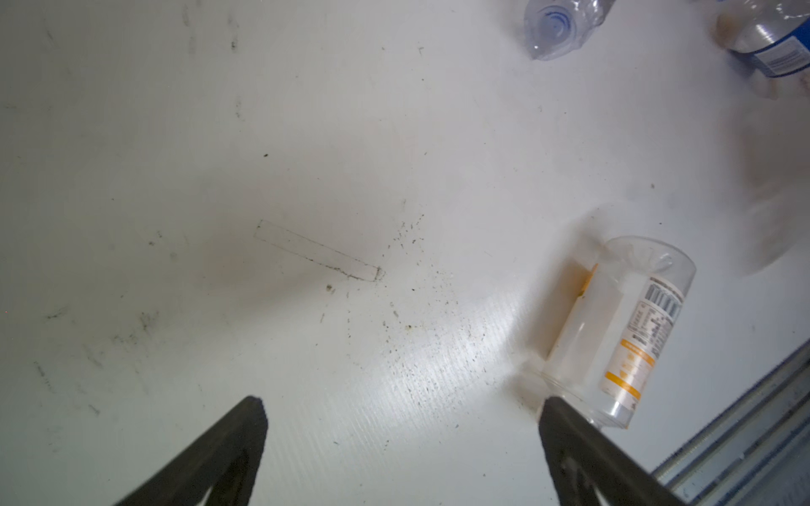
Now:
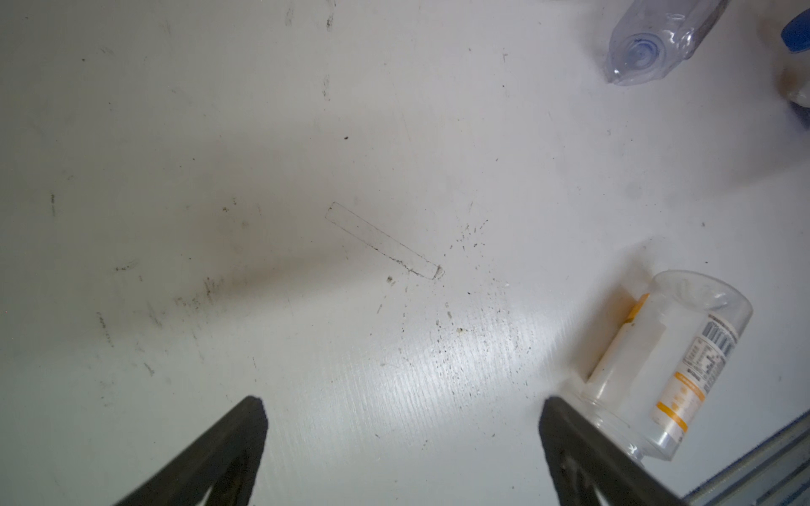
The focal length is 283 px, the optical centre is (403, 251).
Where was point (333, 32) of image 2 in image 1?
[238, 53]
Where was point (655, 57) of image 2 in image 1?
[568, 28]
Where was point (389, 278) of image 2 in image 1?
[328, 287]
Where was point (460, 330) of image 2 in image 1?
[408, 327]
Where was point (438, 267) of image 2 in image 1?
[378, 268]
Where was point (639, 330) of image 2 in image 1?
[588, 302]
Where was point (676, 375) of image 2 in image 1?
[622, 342]
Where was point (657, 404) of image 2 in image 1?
[606, 374]
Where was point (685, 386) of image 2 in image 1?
[632, 353]
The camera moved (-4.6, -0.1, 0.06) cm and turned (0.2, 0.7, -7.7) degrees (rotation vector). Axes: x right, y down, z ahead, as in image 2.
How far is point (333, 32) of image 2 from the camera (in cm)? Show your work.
Match in image 1: (238, 53)
Lens distortion: small, but non-square pixels can throw off triangulation
Depth by eye ≈ 18.0 cm
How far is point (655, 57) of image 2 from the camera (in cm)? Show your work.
Match in image 1: (568, 28)
Lens distortion: small, but non-square pixels can throw off triangulation
Depth by eye ≈ 19.6 cm
